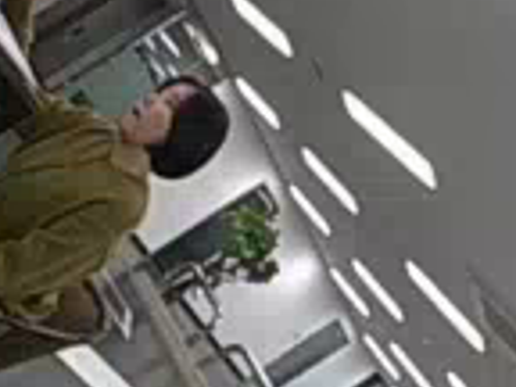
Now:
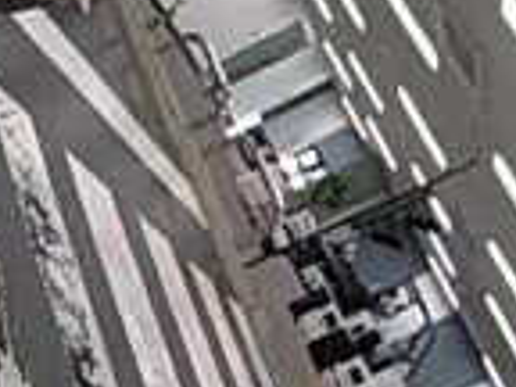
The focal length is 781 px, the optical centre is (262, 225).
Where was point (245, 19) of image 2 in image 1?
[284, 324]
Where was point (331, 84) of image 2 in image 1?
[377, 377]
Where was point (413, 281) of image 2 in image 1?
out of view
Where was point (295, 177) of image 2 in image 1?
out of view
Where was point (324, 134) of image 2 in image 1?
out of view
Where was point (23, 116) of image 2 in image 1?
out of view
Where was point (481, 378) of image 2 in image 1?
out of view
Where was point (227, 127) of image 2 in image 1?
out of view
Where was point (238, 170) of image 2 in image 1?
out of view
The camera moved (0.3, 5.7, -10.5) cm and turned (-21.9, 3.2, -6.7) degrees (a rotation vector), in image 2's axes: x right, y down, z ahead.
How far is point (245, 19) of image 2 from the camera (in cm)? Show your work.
Match in image 1: (284, 324)
Lens distortion: small
Corrected for the turn = (284, 324) rotated by (21.9, -3.2, 6.7) degrees = (246, 20)
Parallax in x = 246 - 245 = 1 px, too small to triangulate
Depth by eye ~ 670.7 cm
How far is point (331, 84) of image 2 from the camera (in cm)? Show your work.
Match in image 1: (377, 377)
Lens distortion: small
Corrected for the turn = (377, 377) rotated by (21.9, -3.2, 6.7) degrees = (331, 85)
Parallax in y = 85 - 84 = 1 px, too small to triangulate
Depth by eye ~ 682.1 cm
